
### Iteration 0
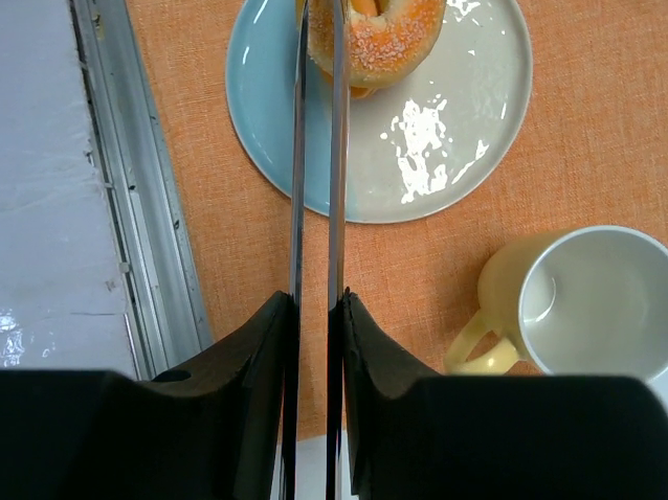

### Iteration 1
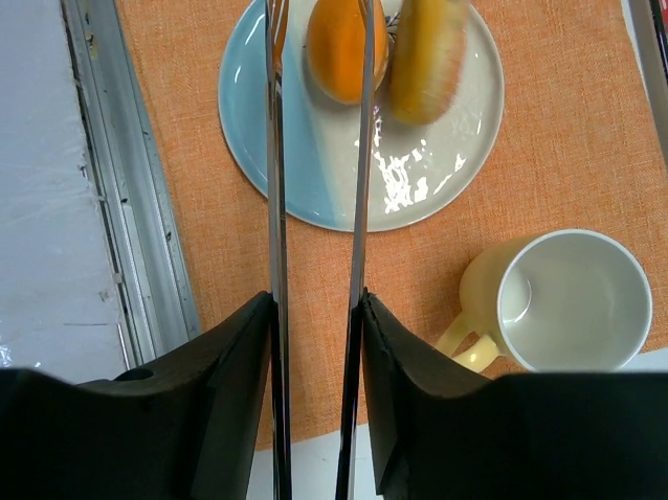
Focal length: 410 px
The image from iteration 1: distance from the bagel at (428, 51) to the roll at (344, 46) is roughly 2.1 inches
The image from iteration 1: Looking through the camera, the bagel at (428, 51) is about 9.6 inches away.
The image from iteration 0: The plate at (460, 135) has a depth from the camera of 11.2 inches.
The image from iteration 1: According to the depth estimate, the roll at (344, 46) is 10.2 inches from the camera.
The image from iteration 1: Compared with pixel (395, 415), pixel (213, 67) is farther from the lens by 9.5 inches.
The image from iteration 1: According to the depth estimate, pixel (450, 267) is 12.1 inches from the camera.
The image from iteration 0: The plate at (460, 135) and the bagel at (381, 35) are 4.0 inches apart.
